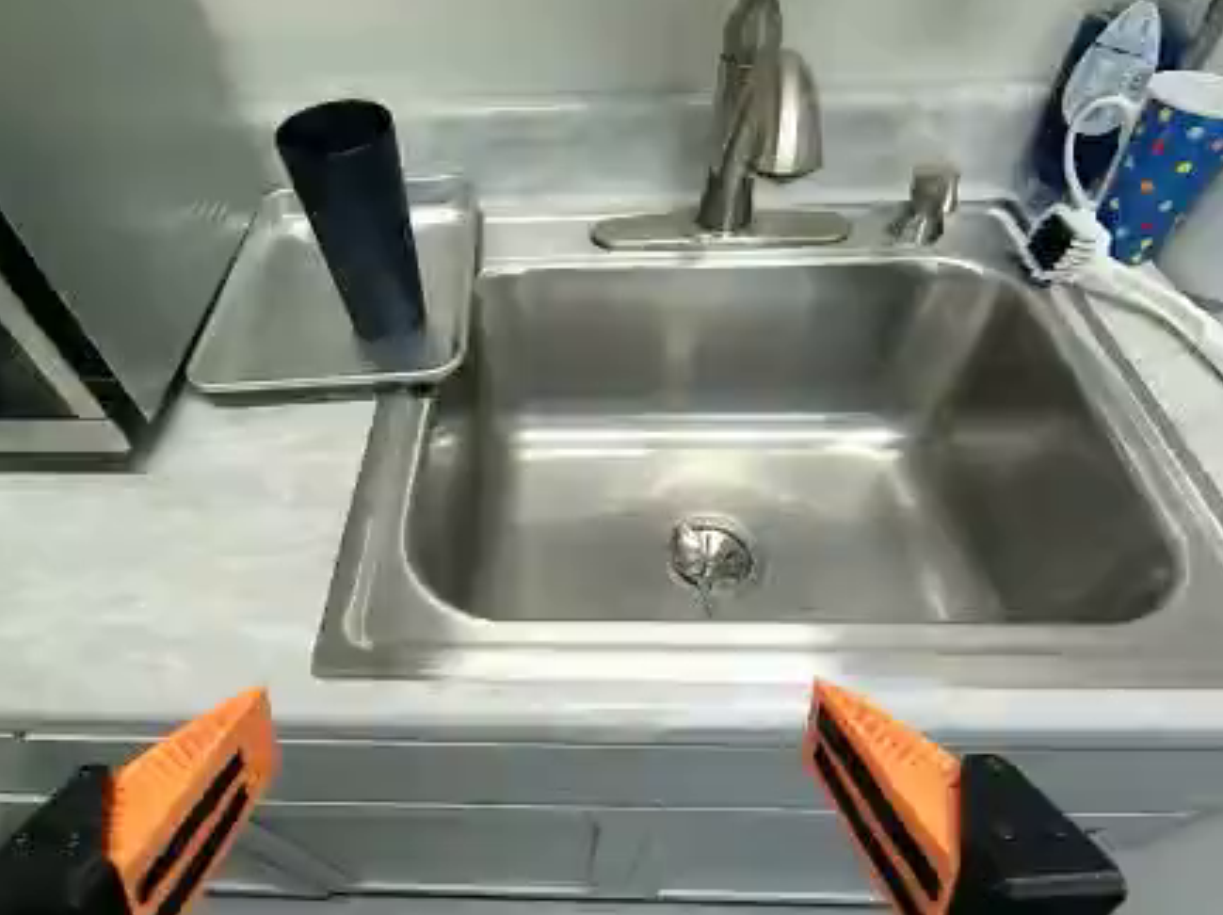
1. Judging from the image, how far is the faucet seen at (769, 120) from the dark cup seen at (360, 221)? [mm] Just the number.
297
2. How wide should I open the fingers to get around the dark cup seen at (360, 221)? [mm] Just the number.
74
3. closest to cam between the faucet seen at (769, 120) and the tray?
faucet
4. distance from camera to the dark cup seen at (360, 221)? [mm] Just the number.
515
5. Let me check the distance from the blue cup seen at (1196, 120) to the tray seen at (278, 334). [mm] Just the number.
784
